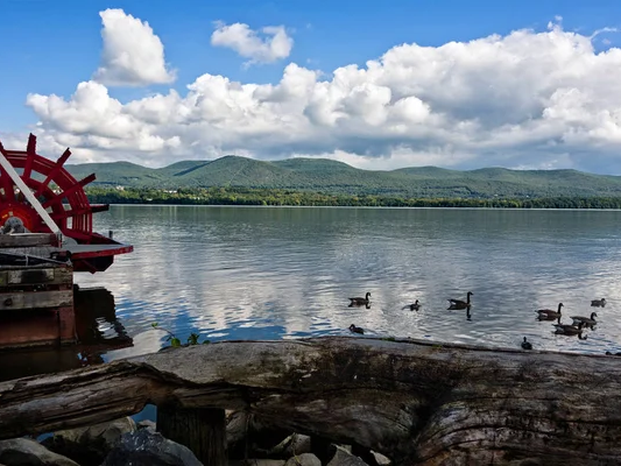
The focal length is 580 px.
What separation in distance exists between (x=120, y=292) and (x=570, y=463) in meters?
28.1

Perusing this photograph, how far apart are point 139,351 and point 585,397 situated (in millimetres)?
16323

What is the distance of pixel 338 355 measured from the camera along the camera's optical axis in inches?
195

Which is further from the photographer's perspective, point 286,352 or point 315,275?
point 315,275

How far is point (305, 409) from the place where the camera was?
488 cm

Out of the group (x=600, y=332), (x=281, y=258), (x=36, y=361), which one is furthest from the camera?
(x=281, y=258)

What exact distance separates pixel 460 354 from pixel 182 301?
80.7 ft

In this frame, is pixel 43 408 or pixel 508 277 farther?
pixel 508 277

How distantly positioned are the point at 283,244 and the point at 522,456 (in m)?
57.9

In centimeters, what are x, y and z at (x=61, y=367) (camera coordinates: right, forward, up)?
(-684, 1581, -369)

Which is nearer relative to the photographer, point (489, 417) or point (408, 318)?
point (489, 417)

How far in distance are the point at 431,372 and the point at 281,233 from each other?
73.4 m

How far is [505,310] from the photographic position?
94.1ft

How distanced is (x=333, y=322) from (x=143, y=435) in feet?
66.1

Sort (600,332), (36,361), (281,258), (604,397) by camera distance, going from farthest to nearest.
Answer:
(281,258) > (600,332) > (36,361) > (604,397)

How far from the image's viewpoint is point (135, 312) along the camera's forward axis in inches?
988

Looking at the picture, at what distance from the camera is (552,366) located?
4.41m

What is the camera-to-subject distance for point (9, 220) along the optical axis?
22453mm

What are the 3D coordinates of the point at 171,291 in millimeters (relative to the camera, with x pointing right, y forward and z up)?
(-7357, 30697, -3125)

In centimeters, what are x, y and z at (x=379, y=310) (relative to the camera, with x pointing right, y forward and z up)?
(328, 2788, -371)

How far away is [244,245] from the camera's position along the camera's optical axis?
5917 centimetres

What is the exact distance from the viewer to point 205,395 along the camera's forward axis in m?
4.95

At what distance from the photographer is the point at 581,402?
4155mm
